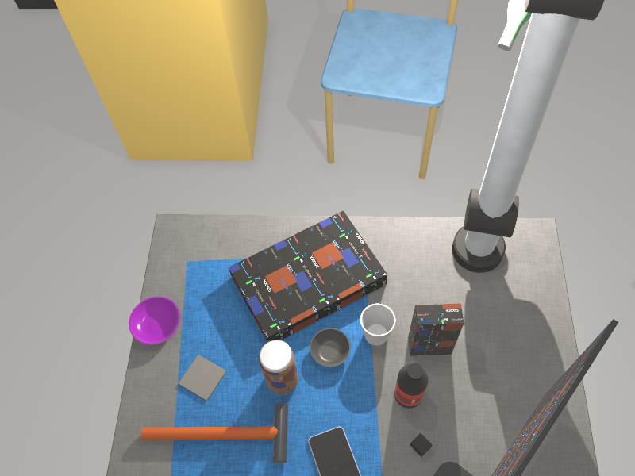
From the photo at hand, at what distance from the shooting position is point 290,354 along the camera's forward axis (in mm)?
1217

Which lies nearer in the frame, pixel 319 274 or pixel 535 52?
pixel 535 52

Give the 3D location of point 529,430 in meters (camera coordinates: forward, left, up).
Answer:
(1.006, -0.330, -0.299)

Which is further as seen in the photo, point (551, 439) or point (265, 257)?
point (265, 257)

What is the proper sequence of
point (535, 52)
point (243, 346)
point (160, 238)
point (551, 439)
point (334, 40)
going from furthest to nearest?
1. point (334, 40)
2. point (160, 238)
3. point (243, 346)
4. point (551, 439)
5. point (535, 52)

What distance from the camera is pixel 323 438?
127.5cm

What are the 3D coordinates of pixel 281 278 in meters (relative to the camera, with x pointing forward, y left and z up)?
(1.409, 0.079, -0.087)

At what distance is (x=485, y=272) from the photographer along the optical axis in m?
1.452

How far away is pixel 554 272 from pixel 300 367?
0.604m

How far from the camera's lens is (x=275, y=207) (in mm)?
2579

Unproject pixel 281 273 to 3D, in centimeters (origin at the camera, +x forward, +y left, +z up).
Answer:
(141.5, 7.9, -7.7)

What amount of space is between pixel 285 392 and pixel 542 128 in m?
1.898

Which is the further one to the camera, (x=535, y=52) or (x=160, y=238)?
(x=160, y=238)

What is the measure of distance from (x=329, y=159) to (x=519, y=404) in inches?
60.77

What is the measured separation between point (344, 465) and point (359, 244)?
0.468 m

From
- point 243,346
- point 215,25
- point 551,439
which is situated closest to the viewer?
point 551,439

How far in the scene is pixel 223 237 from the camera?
152.6cm

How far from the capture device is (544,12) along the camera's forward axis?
0.909m

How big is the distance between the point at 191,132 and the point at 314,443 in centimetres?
159.7

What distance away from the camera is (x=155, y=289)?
146.5 centimetres

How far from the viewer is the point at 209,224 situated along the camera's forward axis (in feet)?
5.074

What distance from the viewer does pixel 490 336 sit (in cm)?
137.6

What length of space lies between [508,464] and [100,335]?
1732 mm
